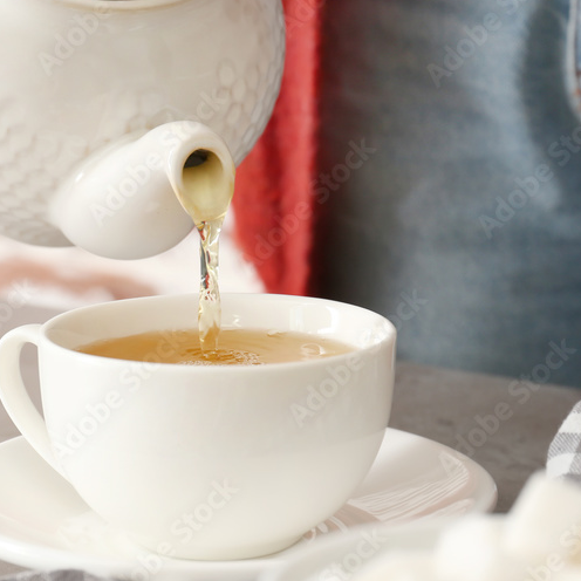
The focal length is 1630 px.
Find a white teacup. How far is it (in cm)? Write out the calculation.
Position in the image: (206, 421)
Edges: (9, 414), (382, 428)
Apparent size = √((382 − 9)² + (428 − 414)²) = 373 px
Physical size ≈ 9.9 cm
Distance = focal length × physical size ÷ apparent size = 1630 × 9.9 ÷ 373 = 43.3 cm
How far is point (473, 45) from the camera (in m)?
0.734
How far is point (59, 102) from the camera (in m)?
0.452
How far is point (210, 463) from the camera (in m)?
0.425
